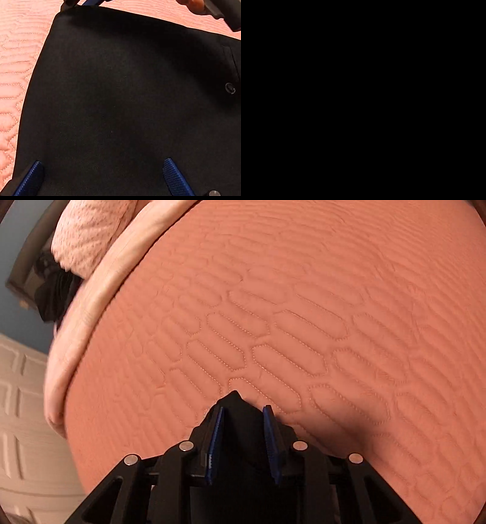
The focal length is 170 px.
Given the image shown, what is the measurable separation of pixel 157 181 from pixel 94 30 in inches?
6.89

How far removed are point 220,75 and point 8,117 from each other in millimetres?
255

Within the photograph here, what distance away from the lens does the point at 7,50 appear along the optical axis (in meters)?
0.200

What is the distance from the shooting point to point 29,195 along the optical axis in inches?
2.95

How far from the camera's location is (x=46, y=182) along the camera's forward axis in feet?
0.320

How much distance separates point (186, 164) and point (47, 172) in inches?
4.49

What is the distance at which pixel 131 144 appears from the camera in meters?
0.131

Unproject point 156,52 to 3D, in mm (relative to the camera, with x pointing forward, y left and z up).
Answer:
(193, -44, 55)

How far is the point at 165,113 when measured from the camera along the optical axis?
15.4cm

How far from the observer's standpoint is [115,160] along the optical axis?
0.396ft

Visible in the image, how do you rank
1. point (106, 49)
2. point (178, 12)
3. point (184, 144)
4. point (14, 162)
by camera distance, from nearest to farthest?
point (14, 162) → point (184, 144) → point (106, 49) → point (178, 12)

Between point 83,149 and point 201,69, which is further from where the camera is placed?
point 201,69

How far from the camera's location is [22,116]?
13.1 centimetres

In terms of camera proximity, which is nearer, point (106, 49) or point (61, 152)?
point (61, 152)

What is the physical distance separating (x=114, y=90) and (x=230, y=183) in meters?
0.146

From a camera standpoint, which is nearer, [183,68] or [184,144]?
[184,144]

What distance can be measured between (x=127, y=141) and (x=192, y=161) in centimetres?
6.3

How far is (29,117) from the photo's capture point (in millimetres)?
129

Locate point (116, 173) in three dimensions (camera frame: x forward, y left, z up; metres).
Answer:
(0.114, 0.002, -0.055)

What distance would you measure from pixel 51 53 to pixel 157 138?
0.138 metres

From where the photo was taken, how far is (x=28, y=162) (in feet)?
0.353

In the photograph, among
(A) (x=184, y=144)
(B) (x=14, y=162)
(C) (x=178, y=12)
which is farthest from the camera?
(C) (x=178, y=12)

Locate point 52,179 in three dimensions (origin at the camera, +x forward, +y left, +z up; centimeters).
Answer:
(10.1, 4.8, -5.7)
